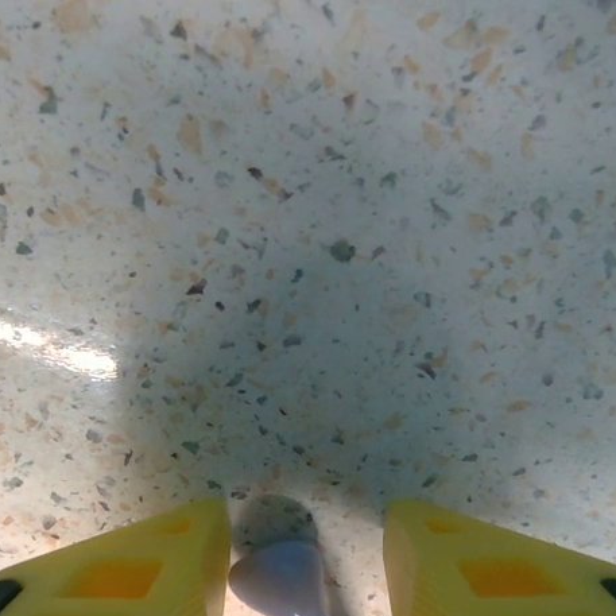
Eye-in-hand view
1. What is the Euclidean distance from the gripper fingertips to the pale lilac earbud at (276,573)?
around 9 millimeters
